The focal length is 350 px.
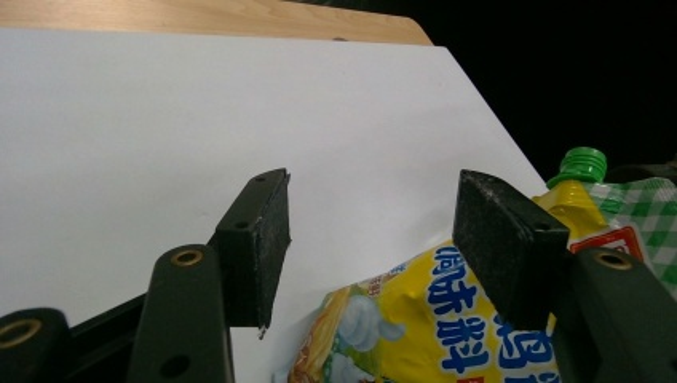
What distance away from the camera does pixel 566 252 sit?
0.236ft

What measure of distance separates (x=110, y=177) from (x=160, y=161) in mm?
31

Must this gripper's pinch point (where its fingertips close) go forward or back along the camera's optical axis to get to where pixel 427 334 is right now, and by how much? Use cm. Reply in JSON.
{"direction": "forward", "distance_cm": 3.7}

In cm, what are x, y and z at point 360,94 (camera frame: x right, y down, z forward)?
(2.7, -10.9, 39.4)

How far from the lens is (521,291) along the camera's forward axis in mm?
75

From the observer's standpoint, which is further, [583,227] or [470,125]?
[470,125]

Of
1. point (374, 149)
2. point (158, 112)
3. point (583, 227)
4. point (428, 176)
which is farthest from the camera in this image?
point (428, 176)

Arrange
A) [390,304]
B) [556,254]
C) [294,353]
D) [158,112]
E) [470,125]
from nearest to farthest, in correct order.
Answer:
[556,254]
[390,304]
[294,353]
[158,112]
[470,125]

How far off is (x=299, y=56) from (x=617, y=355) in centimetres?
37.0

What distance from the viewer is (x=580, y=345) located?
0.211ft

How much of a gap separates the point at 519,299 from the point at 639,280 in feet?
0.07

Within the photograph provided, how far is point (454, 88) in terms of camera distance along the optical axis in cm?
53.6

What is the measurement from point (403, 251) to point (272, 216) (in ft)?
0.80

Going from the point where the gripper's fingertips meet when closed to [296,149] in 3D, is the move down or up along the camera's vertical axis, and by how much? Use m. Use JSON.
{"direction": "up", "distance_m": 0.043}

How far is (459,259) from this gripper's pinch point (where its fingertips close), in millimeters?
74

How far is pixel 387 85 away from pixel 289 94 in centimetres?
15.5

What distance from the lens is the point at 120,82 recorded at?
0.811 ft

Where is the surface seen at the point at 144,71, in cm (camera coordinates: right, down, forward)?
(-14.7, -9.2, 26.2)

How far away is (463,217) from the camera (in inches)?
4.00

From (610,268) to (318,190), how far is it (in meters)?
0.24

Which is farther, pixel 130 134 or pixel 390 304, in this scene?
pixel 130 134

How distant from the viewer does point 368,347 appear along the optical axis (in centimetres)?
15.9

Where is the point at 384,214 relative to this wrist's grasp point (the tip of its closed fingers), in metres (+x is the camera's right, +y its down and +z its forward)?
(0.033, 0.016, 0.210)

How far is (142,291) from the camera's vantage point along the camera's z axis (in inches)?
7.55

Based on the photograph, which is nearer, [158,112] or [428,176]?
[158,112]

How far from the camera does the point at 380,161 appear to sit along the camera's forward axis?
357mm

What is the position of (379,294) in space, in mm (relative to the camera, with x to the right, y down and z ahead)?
(21, 52, 172)
